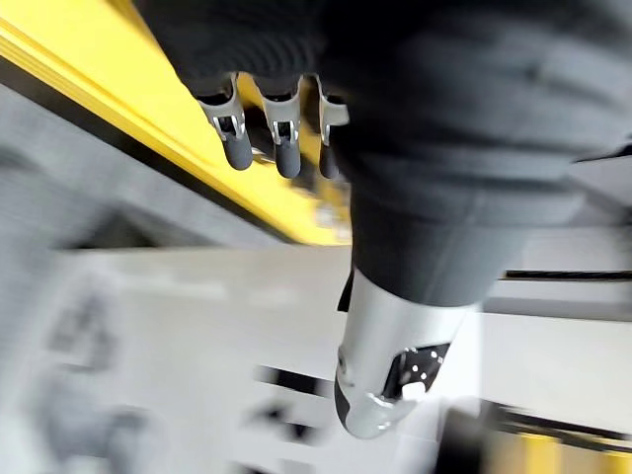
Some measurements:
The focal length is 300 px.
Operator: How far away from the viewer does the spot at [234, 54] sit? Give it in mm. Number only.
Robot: 72
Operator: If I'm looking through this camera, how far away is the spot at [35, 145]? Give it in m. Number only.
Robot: 0.530
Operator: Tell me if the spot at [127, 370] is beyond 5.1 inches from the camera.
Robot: Yes
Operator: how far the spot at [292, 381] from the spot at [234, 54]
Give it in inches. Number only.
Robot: 8.2
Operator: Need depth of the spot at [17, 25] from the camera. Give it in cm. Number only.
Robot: 37.4
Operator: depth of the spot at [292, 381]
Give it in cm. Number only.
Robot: 21.9
